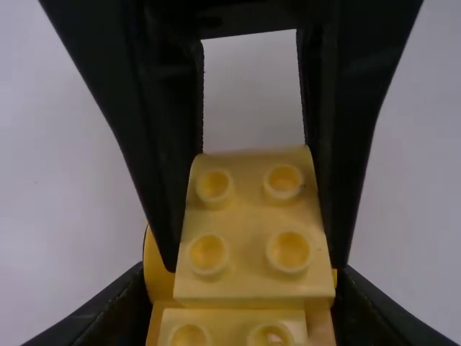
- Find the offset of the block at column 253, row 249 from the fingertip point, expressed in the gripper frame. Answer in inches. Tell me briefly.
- Shift 0.1 inches right, 1.3 inches up and 0.9 inches back.
